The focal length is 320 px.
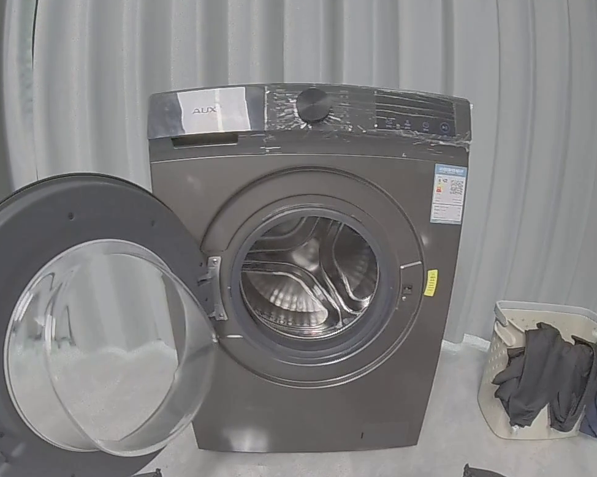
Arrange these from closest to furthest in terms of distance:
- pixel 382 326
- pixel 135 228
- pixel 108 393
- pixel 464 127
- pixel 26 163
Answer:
pixel 135 228
pixel 464 127
pixel 382 326
pixel 108 393
pixel 26 163

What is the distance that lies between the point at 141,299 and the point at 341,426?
90.2 cm

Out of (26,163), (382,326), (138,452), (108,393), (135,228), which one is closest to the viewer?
(138,452)

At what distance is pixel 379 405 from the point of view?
0.656 meters

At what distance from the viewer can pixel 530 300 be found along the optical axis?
4.023ft

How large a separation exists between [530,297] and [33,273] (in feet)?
5.391

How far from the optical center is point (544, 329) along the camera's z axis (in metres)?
0.618

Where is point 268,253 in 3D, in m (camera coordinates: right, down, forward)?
(-0.064, 0.030, 0.672)

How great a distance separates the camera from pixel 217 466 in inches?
25.66

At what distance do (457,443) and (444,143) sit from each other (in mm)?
770

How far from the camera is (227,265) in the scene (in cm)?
60.3

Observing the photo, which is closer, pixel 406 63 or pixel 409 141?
pixel 409 141

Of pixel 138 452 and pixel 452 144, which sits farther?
pixel 452 144

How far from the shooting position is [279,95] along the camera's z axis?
1.784 feet

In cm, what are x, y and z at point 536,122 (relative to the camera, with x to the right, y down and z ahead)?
(97.4, -53.5, 114.6)

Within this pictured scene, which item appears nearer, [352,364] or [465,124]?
[465,124]

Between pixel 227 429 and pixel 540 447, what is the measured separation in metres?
0.889

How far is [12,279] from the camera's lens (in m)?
0.267

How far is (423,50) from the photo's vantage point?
41.15 inches

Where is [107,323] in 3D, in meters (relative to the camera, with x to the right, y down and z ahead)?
(-0.779, 0.311, 1.149)

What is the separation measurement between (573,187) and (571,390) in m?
1.008

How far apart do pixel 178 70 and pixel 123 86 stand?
0.697ft

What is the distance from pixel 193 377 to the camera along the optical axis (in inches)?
18.14
